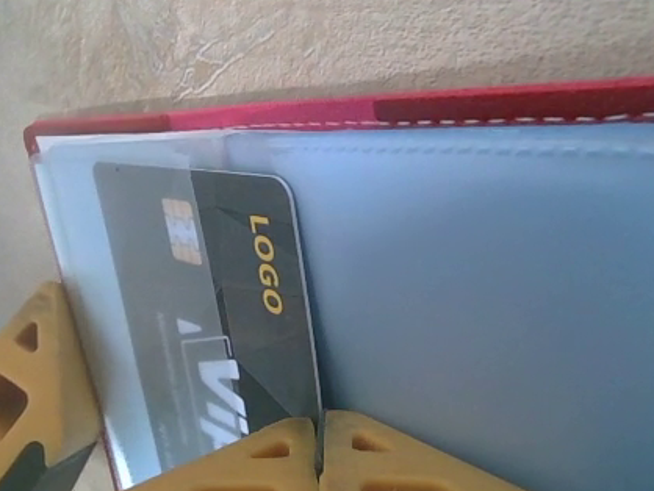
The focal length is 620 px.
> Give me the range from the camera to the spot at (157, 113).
11.0 cm
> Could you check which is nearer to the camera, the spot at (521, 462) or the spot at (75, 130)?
the spot at (521, 462)
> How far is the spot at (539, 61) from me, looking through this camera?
6.4 cm
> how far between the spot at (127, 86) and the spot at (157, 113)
1.0 cm
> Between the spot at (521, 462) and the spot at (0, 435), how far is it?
10.0 cm
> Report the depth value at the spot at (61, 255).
13.5 cm
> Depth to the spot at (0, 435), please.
12.1 cm
